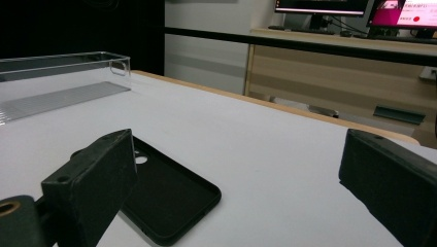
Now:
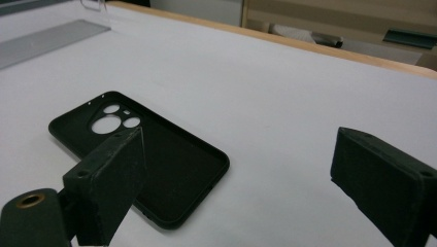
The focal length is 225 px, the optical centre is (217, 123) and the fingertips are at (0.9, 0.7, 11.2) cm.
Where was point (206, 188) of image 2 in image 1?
[198, 214]
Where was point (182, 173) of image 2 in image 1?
[179, 201]
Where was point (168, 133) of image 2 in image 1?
[170, 169]
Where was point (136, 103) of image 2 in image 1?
[145, 143]
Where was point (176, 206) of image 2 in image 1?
[172, 226]
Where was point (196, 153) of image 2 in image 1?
[192, 187]
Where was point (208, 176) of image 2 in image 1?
[202, 205]
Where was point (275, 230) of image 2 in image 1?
out of view
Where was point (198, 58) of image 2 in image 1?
[202, 114]
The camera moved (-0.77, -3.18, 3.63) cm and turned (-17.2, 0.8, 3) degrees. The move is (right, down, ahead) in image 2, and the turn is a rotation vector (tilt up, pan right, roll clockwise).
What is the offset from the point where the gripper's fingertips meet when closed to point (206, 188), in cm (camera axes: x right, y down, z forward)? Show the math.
Match in image 1: (198, 214)
Lens distortion: small
Without the rotation = (198, 214) rotated by (17.2, -0.8, -3) degrees = (199, 143)
Disparity in y = 143 - 188 = -45 px
Pixels from centre = 143 - 123 = 20 px
Depth = (focal length * move down - pixels from centre * move ahead) / disparity = (225 * (-3.18) - 20 * 3.63) / (-45) = (-715.5 - 72.6) / (-45) = -788.1 / (-45) = 17.5 cm
Right of the camera = (x - centre x) * depth / focal length = (206 - 217) * 17.5 / 225 = -0.9 cm
Down from the camera = (y - centre y) * depth / focal length = (188 - 123) * 17.5 / 225 = 5.1 cm
Offset = (right, down, depth) - fingertips = (-0.9, 5.1, 17.5) - (0.9, 0.7, 11.2) = (-1.8, 4.4, 6.3) cm
Between the fingers? no
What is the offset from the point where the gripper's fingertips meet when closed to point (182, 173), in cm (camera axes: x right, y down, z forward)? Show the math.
Match in image 1: (179, 201)
Lens distortion: small
Without the rotation = (179, 201) rotated by (17.2, -0.8, -3) degrees = (180, 132)
Disparity in y = 132 - 173 = -41 px
Pixels from centre = 132 - 123 = 9 px
Depth = (focal length * move down - pixels from centre * move ahead) / disparity = (225 * (-3.18) - 9 * 3.63) / (-41) = (-715.5 - 32.67) / (-41) = -748.17 / (-41) = 18.2 cm
Right of the camera = (x - centre x) * depth / focal length = (182 - 217) * 18.2 / 225 = -2.8 cm
Down from the camera = (y - centre y) * depth / focal length = (173 - 123) * 18.2 / 225 = 4.0 cm
Offset = (right, down, depth) - fingertips = (-2.8, 4.0, 18.2) - (0.9, 0.7, 11.2) = (-3.7, 3.3, 7.0) cm
Between the fingers? no
